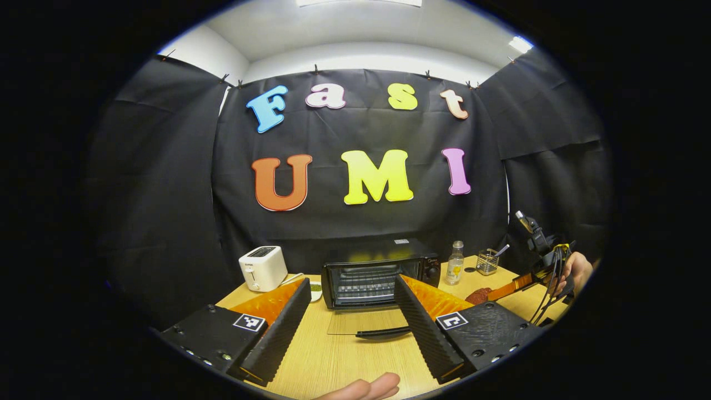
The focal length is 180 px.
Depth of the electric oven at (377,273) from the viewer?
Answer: roughly 65.6 centimetres
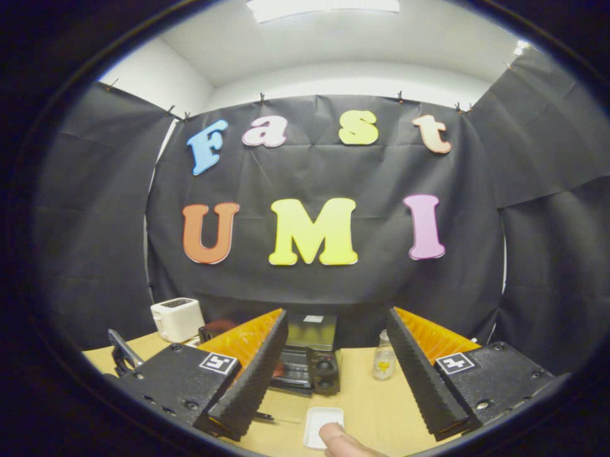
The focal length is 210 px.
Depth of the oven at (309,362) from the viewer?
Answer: roughly 34.4 centimetres
